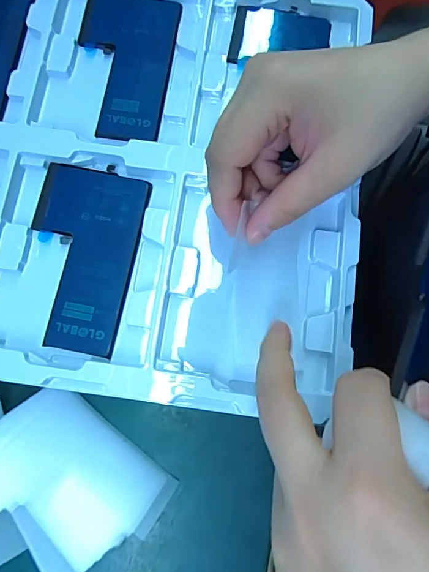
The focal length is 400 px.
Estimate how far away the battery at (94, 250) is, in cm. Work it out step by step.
Opposite edges: (101, 171), (59, 349)
True span: about 10.9 cm
Apparent span = sqrt((101 - 59)^2 + (349 - 171)^2) = 183 px
Distance from the camera = focal length * true span / apparent span = 400 * 10.9 / 183 = 23.8 cm
